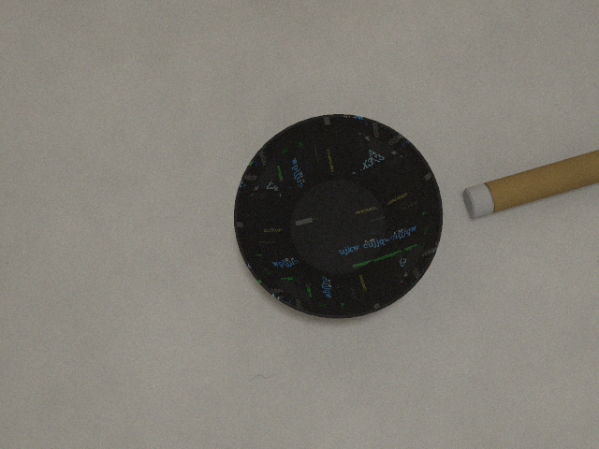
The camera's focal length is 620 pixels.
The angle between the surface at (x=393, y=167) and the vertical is 35 deg.
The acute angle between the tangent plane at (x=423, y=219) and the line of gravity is 33 deg.
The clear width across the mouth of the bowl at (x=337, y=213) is 9 centimeters.
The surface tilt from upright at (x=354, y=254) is 90 deg.
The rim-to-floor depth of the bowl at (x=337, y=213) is 3 centimeters.
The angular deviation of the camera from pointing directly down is 11 deg.
